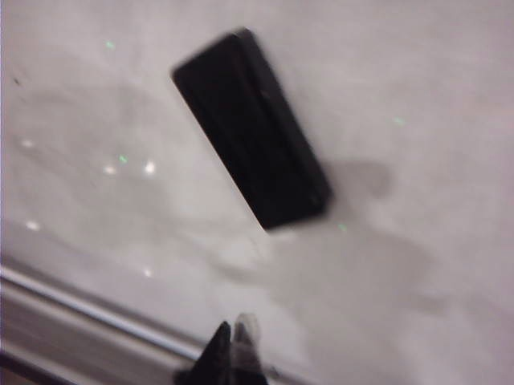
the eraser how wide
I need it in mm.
~57 mm
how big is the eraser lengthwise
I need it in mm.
~126 mm
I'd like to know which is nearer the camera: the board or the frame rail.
the board
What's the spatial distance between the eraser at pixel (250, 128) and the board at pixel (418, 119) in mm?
~97 mm
